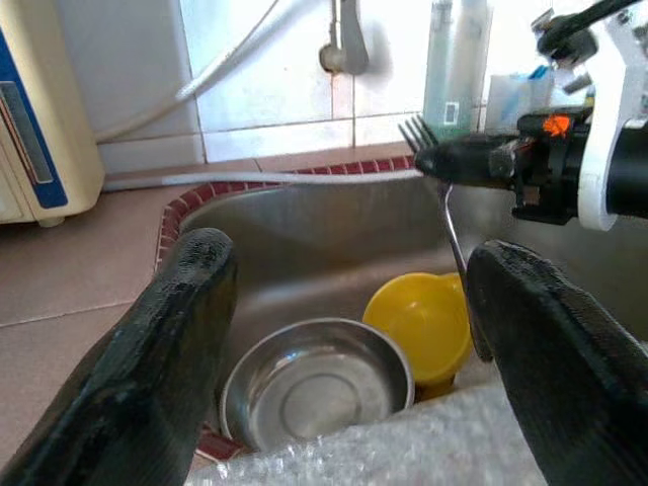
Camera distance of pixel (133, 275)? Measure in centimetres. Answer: 28.3 centimetres
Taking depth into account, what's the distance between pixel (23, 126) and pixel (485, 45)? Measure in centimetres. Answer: 53.7 centimetres
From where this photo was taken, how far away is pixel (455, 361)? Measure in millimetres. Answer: 375 millimetres
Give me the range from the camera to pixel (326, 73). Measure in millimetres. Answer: 497 millimetres
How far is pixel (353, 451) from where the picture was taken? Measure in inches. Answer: 5.2 inches
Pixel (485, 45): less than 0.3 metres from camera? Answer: no
